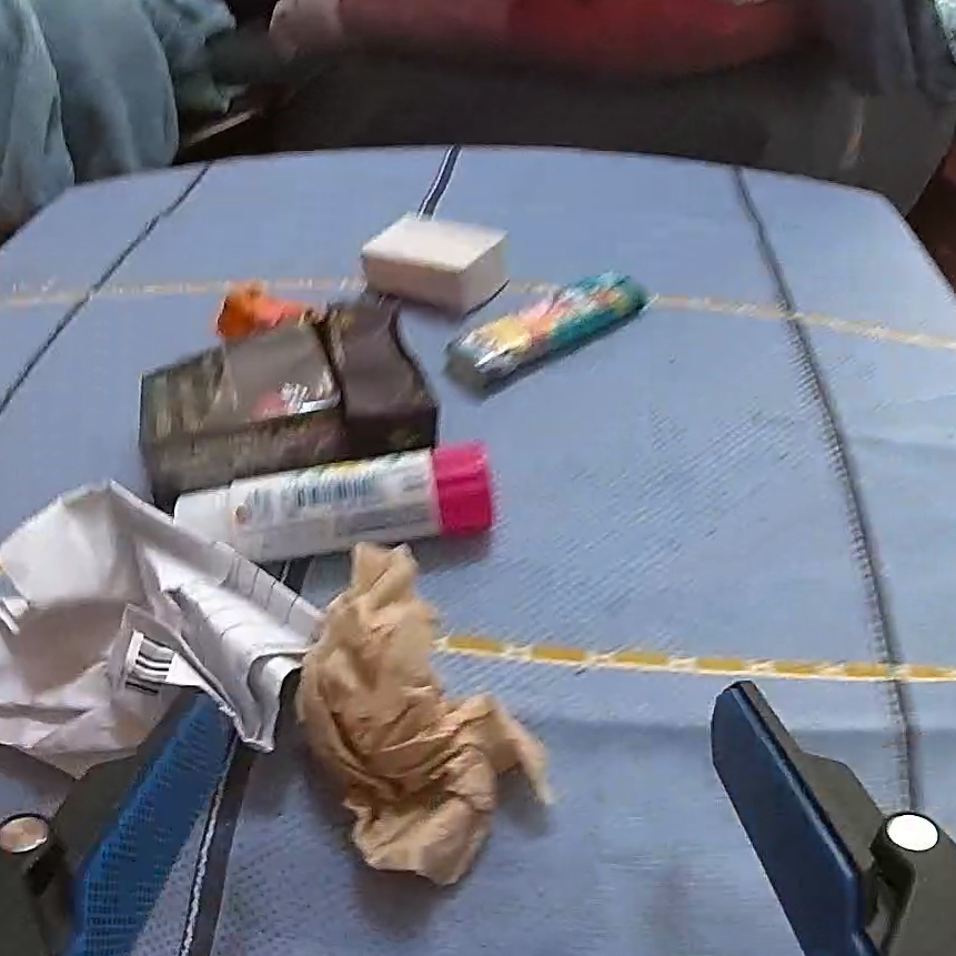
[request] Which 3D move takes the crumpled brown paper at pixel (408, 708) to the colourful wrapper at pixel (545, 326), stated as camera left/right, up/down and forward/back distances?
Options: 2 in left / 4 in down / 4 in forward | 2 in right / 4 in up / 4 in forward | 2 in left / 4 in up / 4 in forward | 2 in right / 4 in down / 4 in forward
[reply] 2 in right / 4 in up / 4 in forward
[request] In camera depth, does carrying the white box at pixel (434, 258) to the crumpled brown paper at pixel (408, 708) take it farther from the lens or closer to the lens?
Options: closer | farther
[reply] closer
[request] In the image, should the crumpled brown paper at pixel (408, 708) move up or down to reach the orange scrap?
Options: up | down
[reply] up
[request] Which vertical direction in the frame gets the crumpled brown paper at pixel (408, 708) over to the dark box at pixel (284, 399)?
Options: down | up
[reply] up
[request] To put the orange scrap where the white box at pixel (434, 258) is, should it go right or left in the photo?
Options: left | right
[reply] right
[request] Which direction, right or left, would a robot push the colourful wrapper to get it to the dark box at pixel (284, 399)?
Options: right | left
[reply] left
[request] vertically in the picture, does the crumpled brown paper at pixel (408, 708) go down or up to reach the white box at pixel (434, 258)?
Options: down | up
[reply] up
